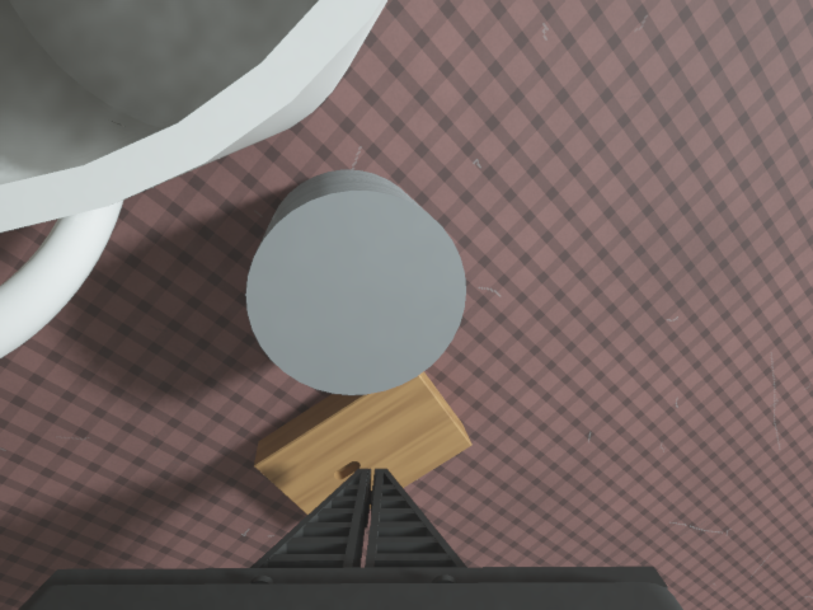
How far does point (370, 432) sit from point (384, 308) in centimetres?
6.4cm
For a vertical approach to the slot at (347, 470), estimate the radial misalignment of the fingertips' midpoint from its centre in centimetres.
1.6cm
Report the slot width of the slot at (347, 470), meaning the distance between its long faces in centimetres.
0.4cm
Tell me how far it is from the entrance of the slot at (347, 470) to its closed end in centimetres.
0.4cm
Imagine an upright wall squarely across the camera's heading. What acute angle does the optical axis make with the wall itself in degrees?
25°
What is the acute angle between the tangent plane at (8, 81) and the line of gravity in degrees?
0°
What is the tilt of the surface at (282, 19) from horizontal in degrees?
0°
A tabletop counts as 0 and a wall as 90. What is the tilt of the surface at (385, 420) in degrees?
0°
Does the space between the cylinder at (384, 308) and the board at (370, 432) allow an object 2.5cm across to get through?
no
